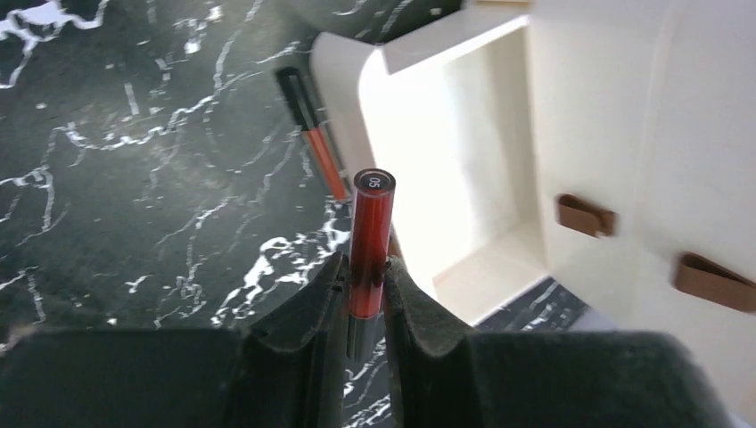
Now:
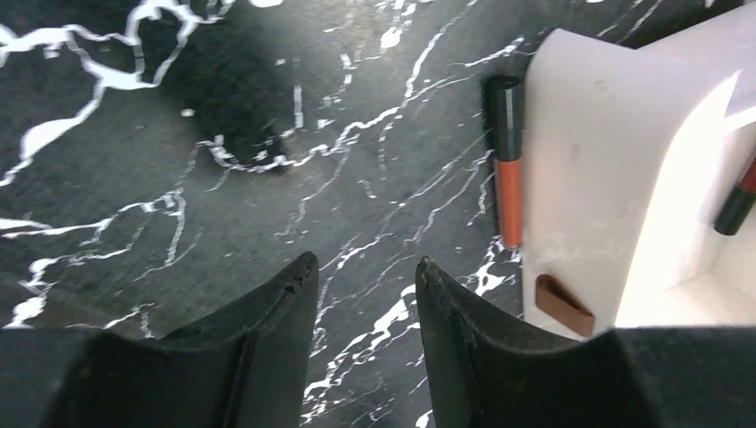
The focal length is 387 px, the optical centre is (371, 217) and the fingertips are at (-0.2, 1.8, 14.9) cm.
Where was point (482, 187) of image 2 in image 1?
[302, 154]
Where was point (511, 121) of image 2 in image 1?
[300, 100]
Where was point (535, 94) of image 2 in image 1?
[317, 79]
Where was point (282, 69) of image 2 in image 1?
[111, 72]
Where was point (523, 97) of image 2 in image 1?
[313, 84]
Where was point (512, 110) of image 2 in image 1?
[298, 91]
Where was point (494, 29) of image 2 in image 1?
[273, 36]
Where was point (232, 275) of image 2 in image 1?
[104, 238]
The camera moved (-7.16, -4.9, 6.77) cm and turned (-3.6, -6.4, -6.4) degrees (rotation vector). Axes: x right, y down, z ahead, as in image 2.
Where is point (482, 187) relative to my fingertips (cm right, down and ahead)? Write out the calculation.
Same point in image 1: (302, 154)
Lens distortion: small
With the camera's turn undone = (302, 154) rotated by (3.6, 6.4, 6.4) degrees = (354, 125)
Parallax in x = 354 - 482 = -128 px
Pixels from centre = 354 - 371 = -17 px
Depth = (focal length * move right - pixels from centre * move ahead) / parallax = (387 * (-7.16) - (-17) * 6.77) / (-128) = (-2770.92 - (-115.09)) / (-128) = -2655.83 / (-128) = 20.7 cm
Right of the camera = (x - centre x) * depth / focal length = (482 - 371) * 20.7 / 387 = 5.9 cm
Down from the camera = (y - centre y) * depth / focal length = (187 - 217) * 20.7 / 387 = -1.6 cm
From the fingertips = (right, down, depth) - fingertips = (5.9, -1.6, 20.7) - (-0.2, 1.8, 14.9) = (6.1, -3.4, 5.8) cm
Between the fingers? no
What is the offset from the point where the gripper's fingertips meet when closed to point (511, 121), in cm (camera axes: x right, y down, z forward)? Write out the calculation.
Same point in image 1: (300, 100)
Lens distortion: small
With the camera's turn undone = (300, 100) rotated by (3.6, 6.4, 6.4) degrees = (358, 70)
Parallax in x = 358 - 511 = -153 px
Pixels from centre = 358 - 371 = -13 px
Depth = (focal length * move right - pixels from centre * move ahead) / parallax = (387 * (-7.16) - (-13) * 6.77) / (-153) = (-2770.92 - (-88.01)) / (-153) = -2682.91 / (-153) = 17.5 cm
Right of the camera = (x - centre x) * depth / focal length = (511 - 371) * 17.5 / 387 = 6.3 cm
Down from the camera = (y - centre y) * depth / focal length = (121 - 217) * 17.5 / 387 = -4.3 cm
From the fingertips = (right, down, depth) - fingertips = (6.3, -4.3, 17.5) - (-0.2, 1.8, 14.9) = (6.5, -6.1, 2.6) cm
Between the fingers? no
